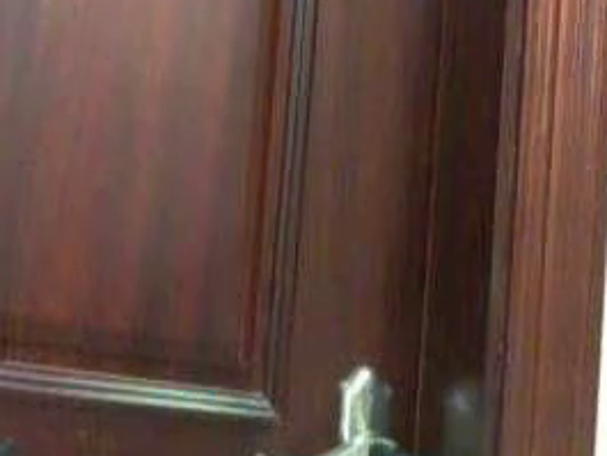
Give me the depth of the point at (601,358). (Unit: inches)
22.5 in
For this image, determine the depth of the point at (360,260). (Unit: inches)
24.3 in
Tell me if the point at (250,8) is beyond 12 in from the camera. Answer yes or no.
yes
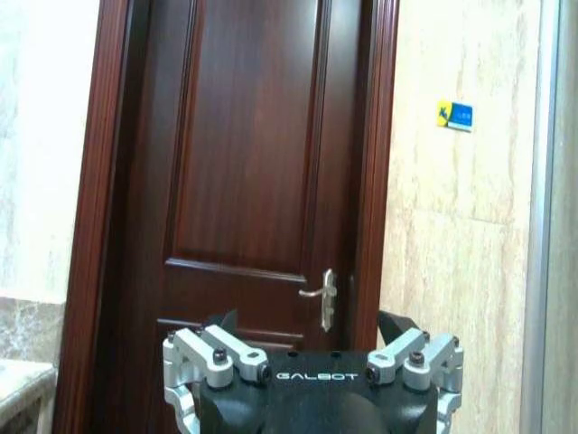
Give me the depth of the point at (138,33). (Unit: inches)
31.5 in
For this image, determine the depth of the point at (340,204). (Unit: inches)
36.1 in
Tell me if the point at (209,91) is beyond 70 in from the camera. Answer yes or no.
no
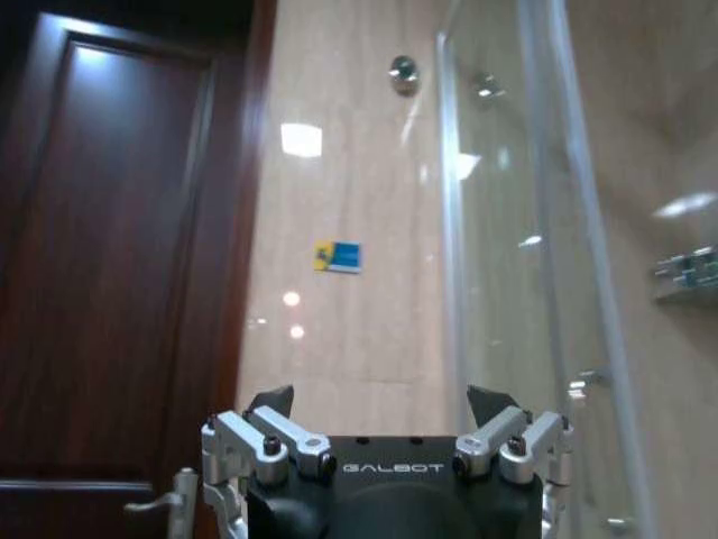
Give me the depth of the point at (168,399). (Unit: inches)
34.0 in
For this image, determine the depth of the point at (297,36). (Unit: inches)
41.9 in
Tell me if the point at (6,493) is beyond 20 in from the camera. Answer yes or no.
yes
